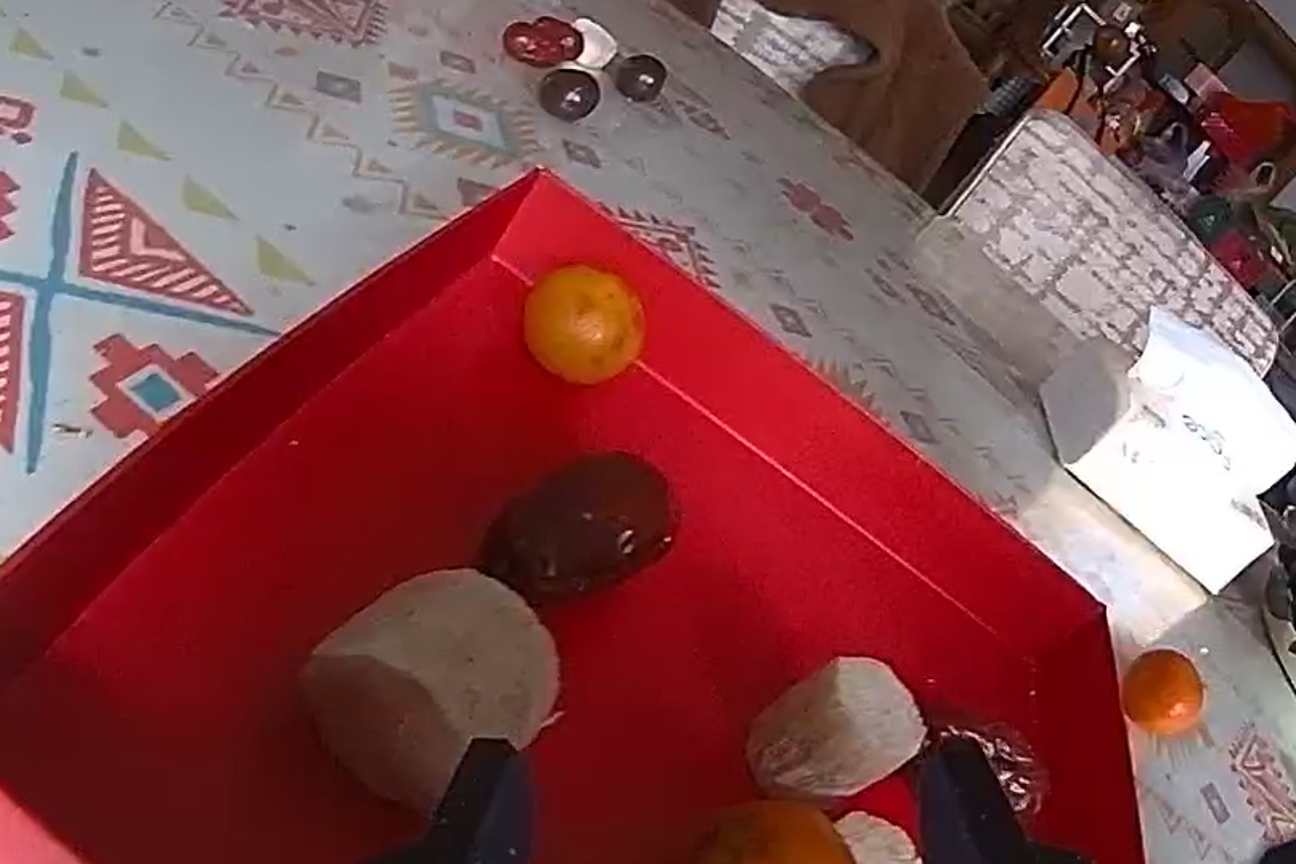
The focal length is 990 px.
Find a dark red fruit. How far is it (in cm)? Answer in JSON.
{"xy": [577, 525], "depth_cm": 20.1}
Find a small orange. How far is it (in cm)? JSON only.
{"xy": [582, 321], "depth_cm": 25.4}
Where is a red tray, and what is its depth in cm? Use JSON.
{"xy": [216, 548], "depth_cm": 16.6}
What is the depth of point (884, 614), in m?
0.29
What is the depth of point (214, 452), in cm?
16.5
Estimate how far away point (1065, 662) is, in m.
0.31
